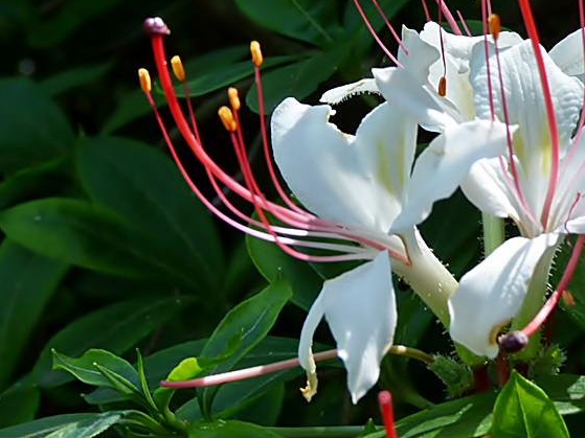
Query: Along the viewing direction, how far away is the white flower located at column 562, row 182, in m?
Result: 0.29 m or so.
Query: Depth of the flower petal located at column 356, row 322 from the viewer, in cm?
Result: 27 cm from the camera.
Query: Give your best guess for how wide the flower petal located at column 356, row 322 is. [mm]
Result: Just about 13 mm.
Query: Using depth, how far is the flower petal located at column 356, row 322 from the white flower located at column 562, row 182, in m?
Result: Approximately 0.04 m.
